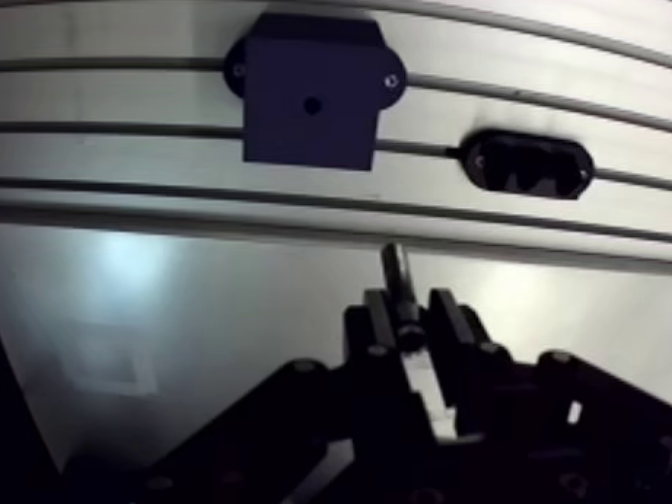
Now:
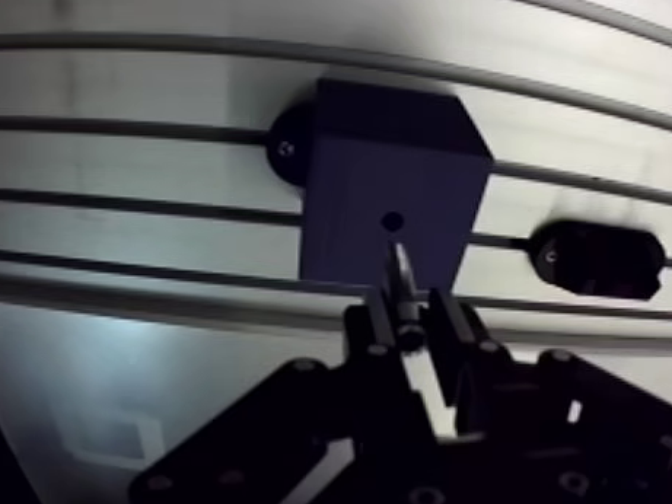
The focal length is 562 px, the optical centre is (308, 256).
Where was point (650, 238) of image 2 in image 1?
[577, 147]
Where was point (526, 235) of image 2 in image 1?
[456, 143]
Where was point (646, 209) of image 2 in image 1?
[568, 118]
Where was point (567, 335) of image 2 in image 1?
[514, 247]
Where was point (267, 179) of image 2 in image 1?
[228, 100]
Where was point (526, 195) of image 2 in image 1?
[450, 106]
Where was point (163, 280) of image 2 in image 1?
[148, 197]
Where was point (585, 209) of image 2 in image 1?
[508, 119]
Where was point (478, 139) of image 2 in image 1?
[385, 45]
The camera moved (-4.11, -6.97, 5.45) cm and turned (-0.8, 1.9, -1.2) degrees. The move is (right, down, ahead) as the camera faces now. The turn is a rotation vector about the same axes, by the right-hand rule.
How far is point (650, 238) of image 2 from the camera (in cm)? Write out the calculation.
Same point in image 1: (577, 147)
Lens distortion: too large to triangulate
Depth by eye ≈ 32.2 cm
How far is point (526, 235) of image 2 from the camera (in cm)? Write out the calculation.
Same point in image 1: (456, 143)
Lens distortion: too large to triangulate
Depth by eye ≈ 32.8 cm
